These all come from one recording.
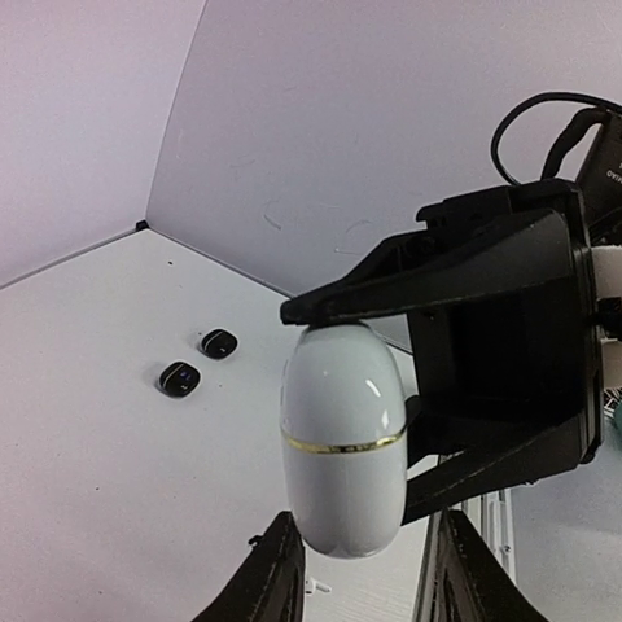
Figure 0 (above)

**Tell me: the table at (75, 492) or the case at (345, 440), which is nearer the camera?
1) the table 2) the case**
2

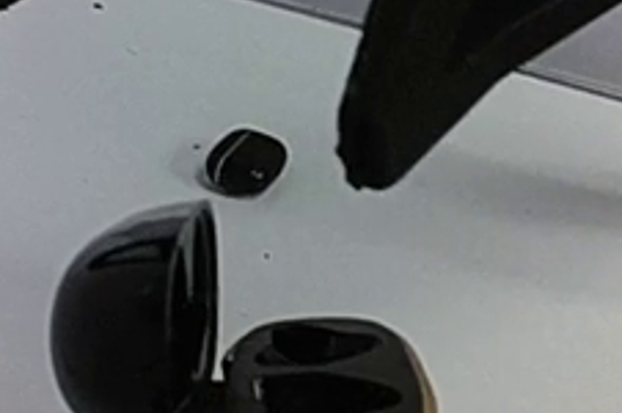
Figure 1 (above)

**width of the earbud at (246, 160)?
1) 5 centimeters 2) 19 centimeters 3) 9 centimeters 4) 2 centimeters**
1

